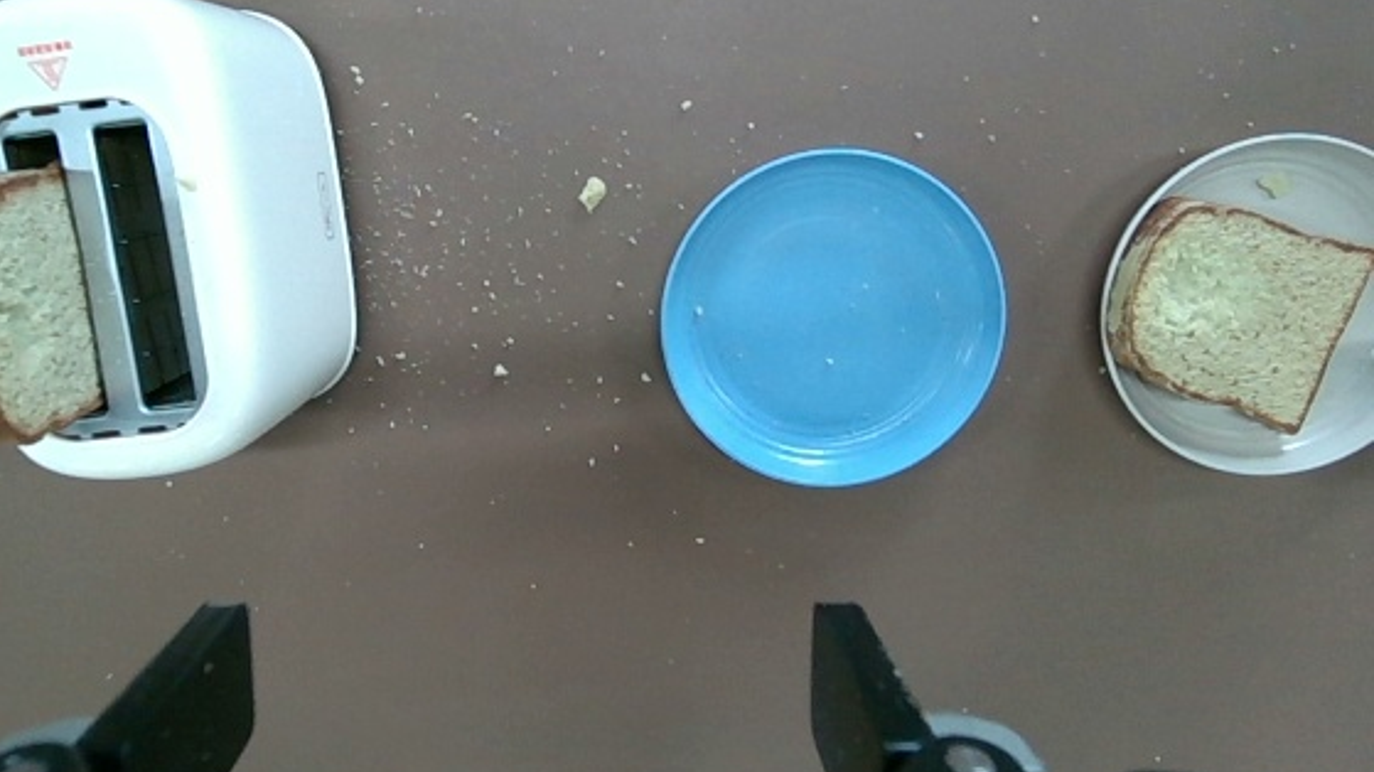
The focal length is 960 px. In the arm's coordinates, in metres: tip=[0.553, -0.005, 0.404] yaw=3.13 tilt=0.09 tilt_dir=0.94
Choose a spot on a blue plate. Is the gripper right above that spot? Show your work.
Blue plate: at (836, 303)
Going straight down, the gripper lands at: (615, 256)
Gap right in the picture: about 0.130 m
Gap up in the picture: about -0.028 m
Picture right, in the arm's axes = (cos(yaw), sin(yaw)) = (cos(3.13), sin(3.13)) = (-1.000, 0.012)
Picture up, in the arm's axes = (-sin(yaw), cos(yaw)) = (-0.012, -1.000)
Move = gap right * picture right + gap up * picture up = 0.130 * (-1.000, 0.012) + (-0.028) * (-0.012, -1.000) = (-0.130, 0.030) m
Target = tip + move = (0.553, -0.005) + (-0.130, 0.030) = (0.423, 0.025) m
Distance to move = sqrt((-0.130)^2 + 0.030^2) = 0.133 m
Lined up (within 0.02 m)? 0.133 >= 0.02, so no
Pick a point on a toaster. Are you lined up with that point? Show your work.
Toaster: at (180, 111)
Going straight down, the gripper lands at: (615, 256)
Gap right in the picture: about -0.180 m
Gap up in the picture: about 0.089 m
Picture right, in the arm's axes = (cos(yaw), sin(yaw)) = (cos(3.13), sin(3.13)) = (-1.000, 0.012)
Picture up, in the arm's axes = (-sin(yaw), cos(yaw)) = (-0.012, -1.000)
Move = gap right * picture right + gap up * picture up = -0.180 * (-1.000, 0.012) + 0.089 * (-0.012, -1.000) = (0.179, -0.091) m
Target = tip + move = (0.553, -0.005) + (0.179, -0.091) = (0.732, -0.096) m
Distance to move = sqrt(0.179^2 + (-0.091)^2) = 0.201 m
Lined up (within 0.02 m)? 0.201 >= 0.02, so no
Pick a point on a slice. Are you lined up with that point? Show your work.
Slice: at (1, 303)
Going straight down, the gripper lands at: (615, 256)
Gap right in the picture: about -0.234 m
Gap up in the picture: about 0.016 m, ignoring height (the point only appears below the landing spot because of the viewpoint)
Picture right, in the arm's axes = (cos(yaw), sin(yaw)) = (cos(3.13), sin(3.13)) = (-1.000, 0.012)
Picture up, in the arm's axes = (-sin(yaw), cos(yaw)) = (-0.012, -1.000)
Move = gap right * picture right + gap up * picture up = -0.234 * (-1.000, 0.012) + 0.016 * (-0.012, -1.000) = (0.234, -0.019) m
Target = tip + move = (0.553, -0.005) + (0.234, -0.019) = (0.787, -0.024) m
Distance to move = sqrt(0.234^2 + (-0.019)^2) = 0.235 m
Lined up (within 0.02 m)? 0.235 >= 0.02, so no
